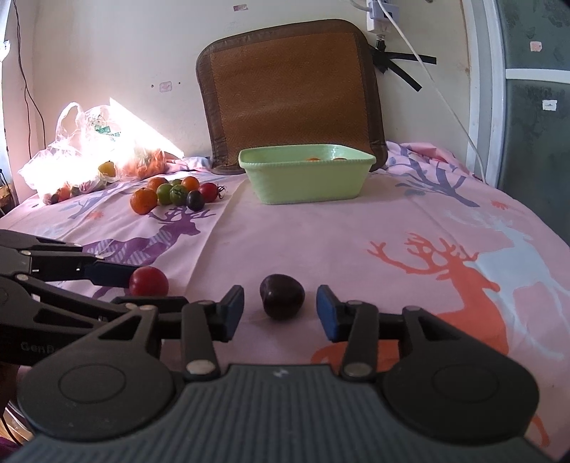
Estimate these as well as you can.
**Question:** To slide the plastic bag located at (82, 150) away from the centre of the photo, which side of it should you push on, right or left?
**Answer:** right

**Question:** Suppose the arm on whichever side of the frame is closer handles the plastic bag located at (82, 150). Is that the left-side arm?
**Answer:** yes

**Question:** If you listed the objects in the order a Hebrew reader scans a line, which comes last, the dark purple tomato located at (282, 296) or the red tomato located at (149, 281)?
**Answer:** the red tomato

**Question:** Gust hitting the red tomato located at (149, 281) on its centre-facing side: would it move right or left in the photo?
**Answer:** left

